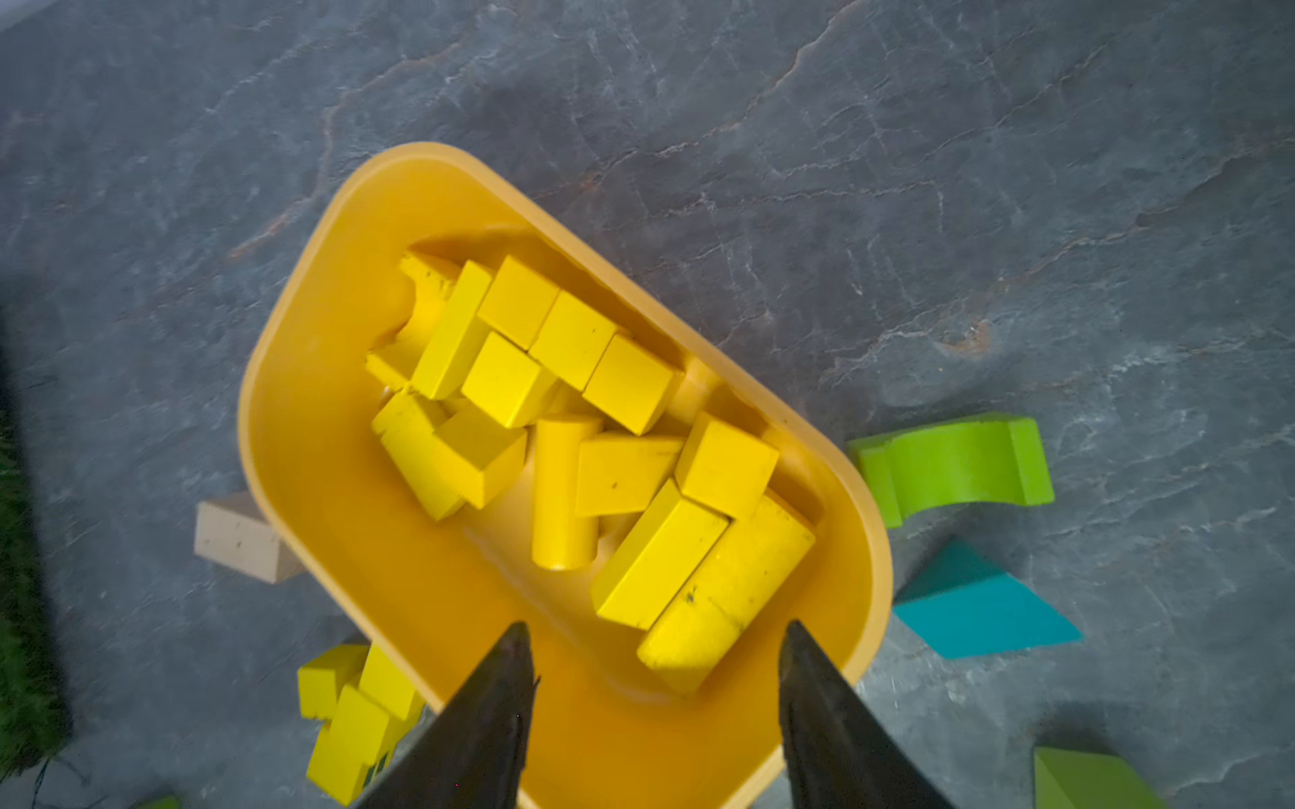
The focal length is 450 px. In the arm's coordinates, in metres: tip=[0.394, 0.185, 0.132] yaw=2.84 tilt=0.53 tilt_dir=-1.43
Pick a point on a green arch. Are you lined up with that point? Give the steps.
Green arch: at (952, 466)
Going straight down, the gripper lands at: (709, 526)
Error right in the image ≈ 0.093 m
Error up in the image ≈ 0.026 m
Image right, in the arm's axes = (cos(yaw), sin(yaw)) = (cos(2.84), sin(2.84)) = (-0.955, 0.297)
Image up, in the arm's axes = (-sin(yaw), cos(yaw)) = (-0.297, -0.955)
Move = error right × image right + error up × image up = 0.093 × (-0.955, 0.297) + 0.026 × (-0.297, -0.955) = (-0.097, 0.003) m
Goal = tip + move = (0.394, 0.185) + (-0.097, 0.003) = (0.297, 0.188) m
Distance to move = √((-0.097)² + 0.003²) = 0.097 m
Lined up (within 0.02 m)? 0.097 ≥ 0.02, so no
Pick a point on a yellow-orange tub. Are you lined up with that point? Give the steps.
Yellow-orange tub: at (280, 351)
Going straight down, the gripper lands at: (709, 526)
Error right in the image ≈ -0.178 m
Error up in the image ≈ 0.067 m
Image right, in the arm's axes = (cos(yaw), sin(yaw)) = (cos(2.84), sin(2.84)) = (-0.955, 0.297)
Image up, in the arm's axes = (-sin(yaw), cos(yaw)) = (-0.297, -0.955)
Move = error right × image right + error up × image up = -0.178 × (-0.955, 0.297) + 0.067 × (-0.297, -0.955) = (0.150, -0.117) m
Goal = tip + move = (0.394, 0.185) + (0.150, -0.117) = (0.544, 0.068) m
Distance to move = √(0.150² + (-0.117)²) = 0.190 m
Lined up (within 0.02 m)? 0.190 ≥ 0.02, so no
